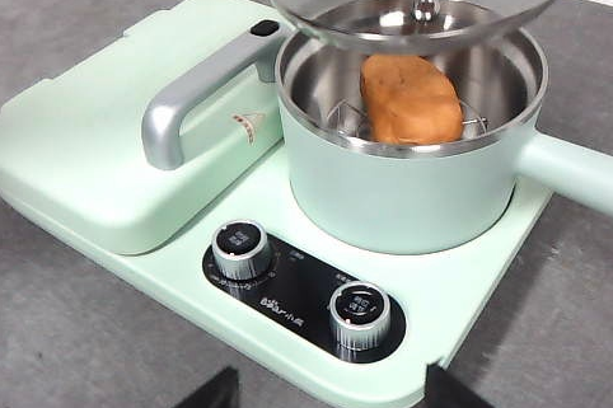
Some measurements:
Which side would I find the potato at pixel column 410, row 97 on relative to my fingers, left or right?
Right, as far as I can tell.
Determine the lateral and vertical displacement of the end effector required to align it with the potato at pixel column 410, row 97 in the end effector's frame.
It's 4.6 cm right and 3.4 cm up in the gripper's frame.
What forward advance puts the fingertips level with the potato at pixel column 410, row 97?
Something like 22.9 cm.
